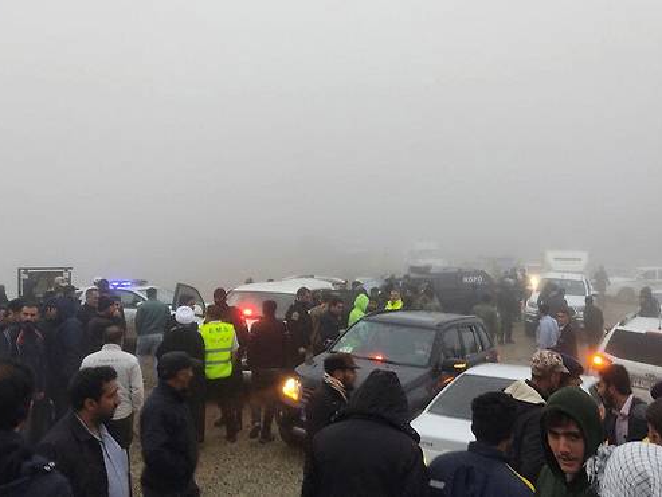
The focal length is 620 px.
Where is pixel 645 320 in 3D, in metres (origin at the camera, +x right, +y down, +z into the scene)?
(4.70, 1.08, 9.03)

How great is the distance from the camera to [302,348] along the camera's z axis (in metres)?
9.85

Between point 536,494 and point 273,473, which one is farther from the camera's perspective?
point 273,473

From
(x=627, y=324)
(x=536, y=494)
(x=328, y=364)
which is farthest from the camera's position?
(x=627, y=324)

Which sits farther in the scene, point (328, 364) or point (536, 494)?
point (328, 364)

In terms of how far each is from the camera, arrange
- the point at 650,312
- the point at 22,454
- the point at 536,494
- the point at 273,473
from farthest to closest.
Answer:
the point at 650,312, the point at 273,473, the point at 536,494, the point at 22,454

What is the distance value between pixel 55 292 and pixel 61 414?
14.2 ft

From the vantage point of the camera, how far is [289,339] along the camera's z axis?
27.7 feet

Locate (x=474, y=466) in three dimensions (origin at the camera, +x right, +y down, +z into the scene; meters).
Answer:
(0.66, 1.00, 2.79)

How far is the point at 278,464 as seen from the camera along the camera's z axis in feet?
23.4

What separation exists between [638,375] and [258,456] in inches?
199

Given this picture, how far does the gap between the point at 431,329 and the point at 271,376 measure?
2.17 m

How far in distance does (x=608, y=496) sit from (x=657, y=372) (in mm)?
6679

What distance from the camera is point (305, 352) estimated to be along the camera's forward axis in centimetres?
979

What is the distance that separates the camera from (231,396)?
7.90 meters

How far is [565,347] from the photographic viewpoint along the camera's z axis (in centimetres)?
868

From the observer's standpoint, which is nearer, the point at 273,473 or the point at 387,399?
the point at 387,399

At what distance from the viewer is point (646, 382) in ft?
26.1

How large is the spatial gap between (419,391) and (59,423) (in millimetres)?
4439

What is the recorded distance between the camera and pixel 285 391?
7187mm

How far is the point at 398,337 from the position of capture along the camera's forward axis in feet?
25.4

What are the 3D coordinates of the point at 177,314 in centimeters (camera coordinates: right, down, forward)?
(-176, 77, 719)

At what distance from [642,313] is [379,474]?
13.4 m
